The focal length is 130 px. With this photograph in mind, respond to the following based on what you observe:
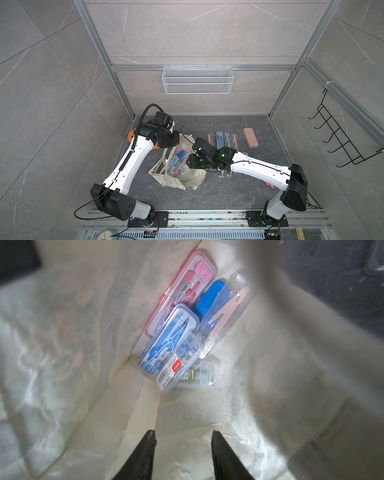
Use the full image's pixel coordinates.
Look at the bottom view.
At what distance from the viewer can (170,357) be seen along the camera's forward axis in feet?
0.805

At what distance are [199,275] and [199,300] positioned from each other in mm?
33

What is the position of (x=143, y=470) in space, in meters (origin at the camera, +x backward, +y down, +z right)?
(-0.068, 0.052, -0.022)

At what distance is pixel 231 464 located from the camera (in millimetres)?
65

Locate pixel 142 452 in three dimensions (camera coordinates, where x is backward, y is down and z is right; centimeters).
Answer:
(-7.0, 4.5, -2.3)

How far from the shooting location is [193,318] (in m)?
0.216

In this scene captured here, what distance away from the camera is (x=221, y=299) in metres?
0.217

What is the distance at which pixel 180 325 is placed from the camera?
8.92 inches

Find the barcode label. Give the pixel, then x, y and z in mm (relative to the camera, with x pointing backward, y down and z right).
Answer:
(178, 364), at (-237, 8, -13)

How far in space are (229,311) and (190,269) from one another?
86 millimetres

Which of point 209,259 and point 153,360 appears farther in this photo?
point 153,360

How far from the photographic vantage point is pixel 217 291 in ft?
0.710

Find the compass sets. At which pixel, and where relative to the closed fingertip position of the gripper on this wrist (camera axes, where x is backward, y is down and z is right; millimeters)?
[177, 333], offset (-137, -93, -16)

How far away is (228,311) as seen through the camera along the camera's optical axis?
0.719 feet

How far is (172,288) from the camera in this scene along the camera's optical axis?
0.723 ft

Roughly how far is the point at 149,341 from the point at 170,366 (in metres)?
0.061

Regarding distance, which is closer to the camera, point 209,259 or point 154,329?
point 209,259
